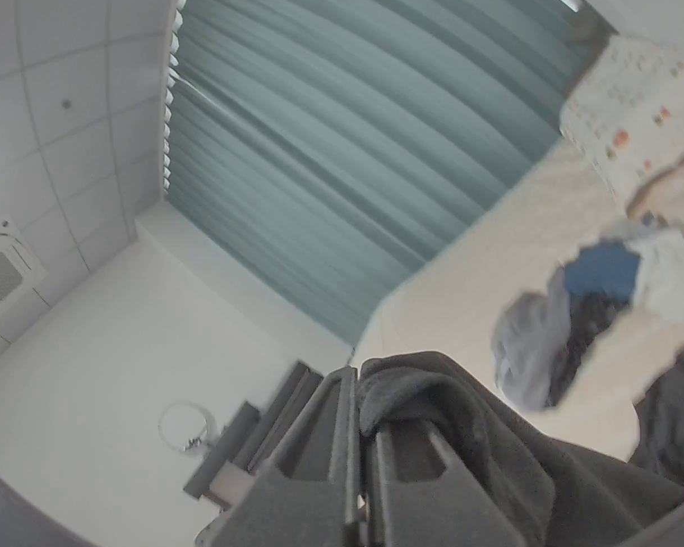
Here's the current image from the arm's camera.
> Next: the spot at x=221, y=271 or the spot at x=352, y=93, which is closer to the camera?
The spot at x=352, y=93.
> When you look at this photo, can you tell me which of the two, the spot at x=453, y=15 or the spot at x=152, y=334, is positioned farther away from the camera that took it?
The spot at x=152, y=334.
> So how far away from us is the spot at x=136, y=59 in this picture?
1.51m.
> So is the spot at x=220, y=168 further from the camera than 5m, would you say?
No.
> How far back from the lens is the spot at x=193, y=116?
2.09m.
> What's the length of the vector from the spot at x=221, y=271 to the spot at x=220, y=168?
1.21m.
